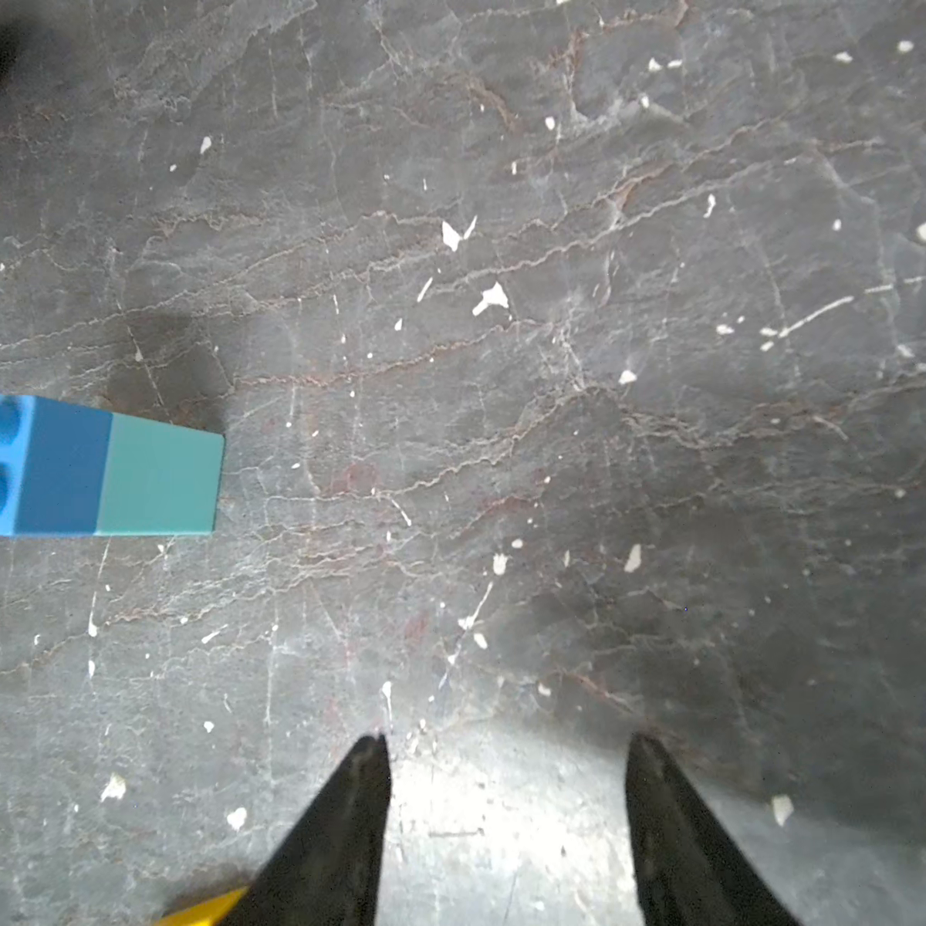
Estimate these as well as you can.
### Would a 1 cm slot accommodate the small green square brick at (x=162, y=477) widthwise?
nope

